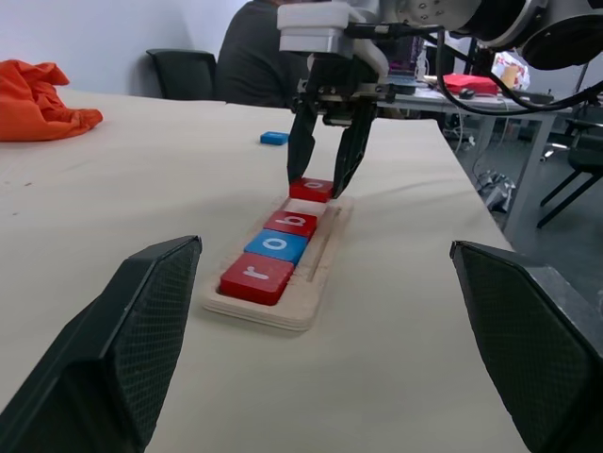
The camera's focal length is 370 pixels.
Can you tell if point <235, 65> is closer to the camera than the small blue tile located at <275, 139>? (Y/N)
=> N
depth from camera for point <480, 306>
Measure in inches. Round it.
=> About 3 inches
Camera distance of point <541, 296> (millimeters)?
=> About 66 millimeters
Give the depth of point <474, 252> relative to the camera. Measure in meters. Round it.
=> About 0.09 meters
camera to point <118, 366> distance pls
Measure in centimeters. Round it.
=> About 6 centimeters
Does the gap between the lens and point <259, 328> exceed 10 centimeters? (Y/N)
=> Y
